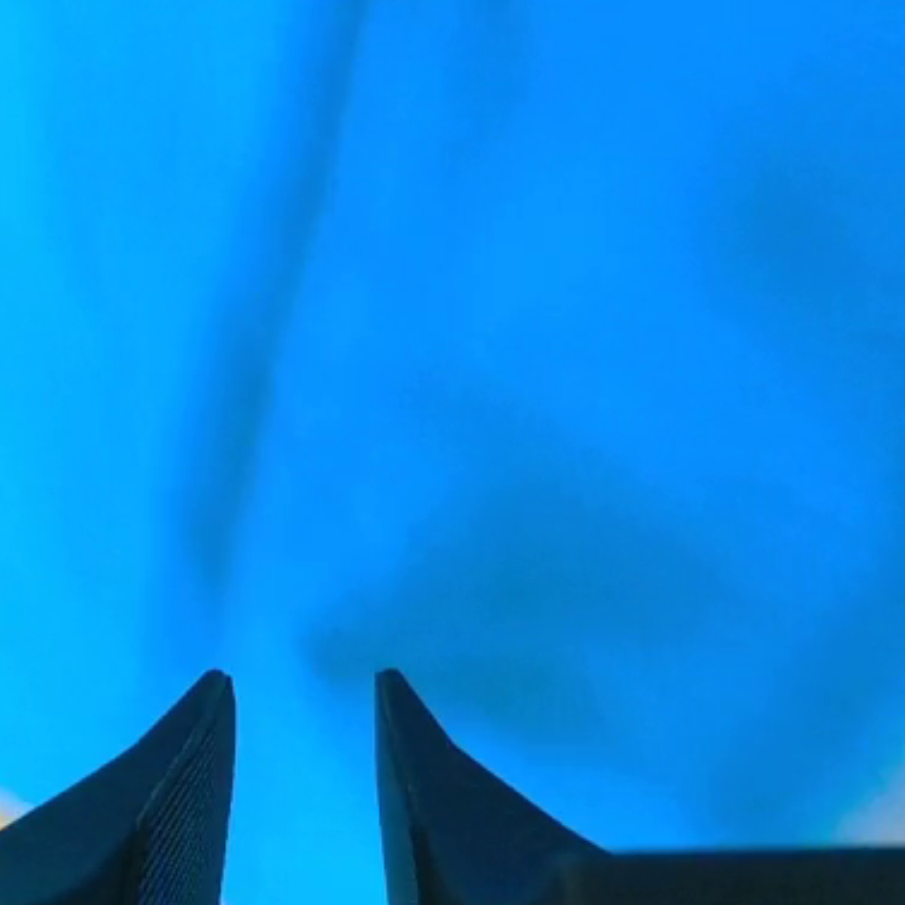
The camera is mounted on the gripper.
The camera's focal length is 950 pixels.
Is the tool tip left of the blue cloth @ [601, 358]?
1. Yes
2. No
1
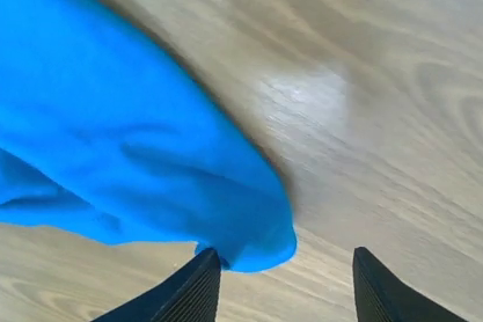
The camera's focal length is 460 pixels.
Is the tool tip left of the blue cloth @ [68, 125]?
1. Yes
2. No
2
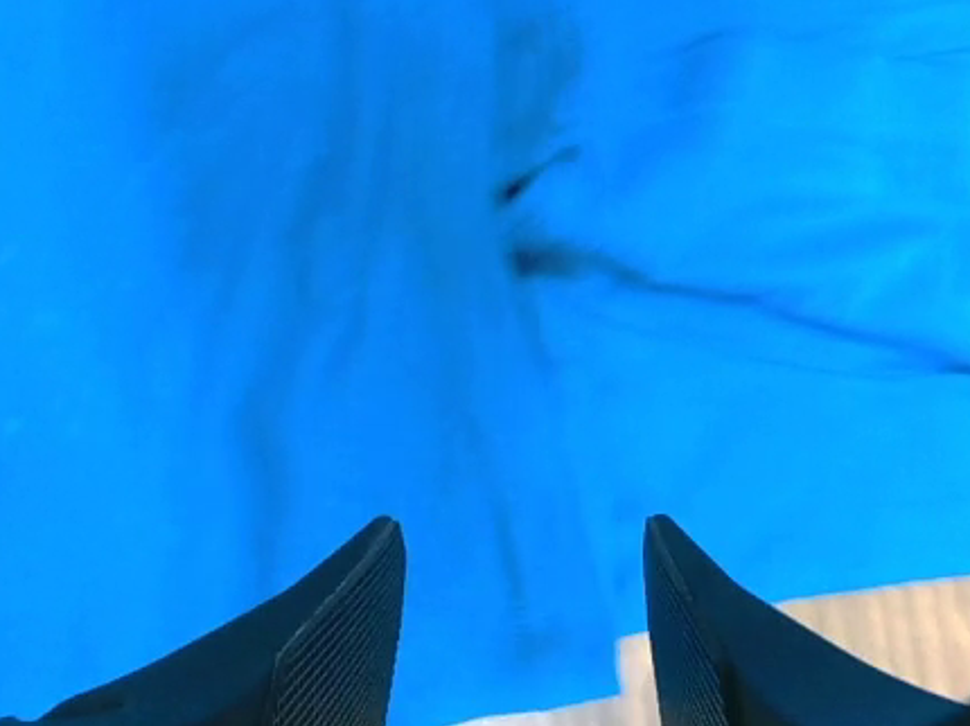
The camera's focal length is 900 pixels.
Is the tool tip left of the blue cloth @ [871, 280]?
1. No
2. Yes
2
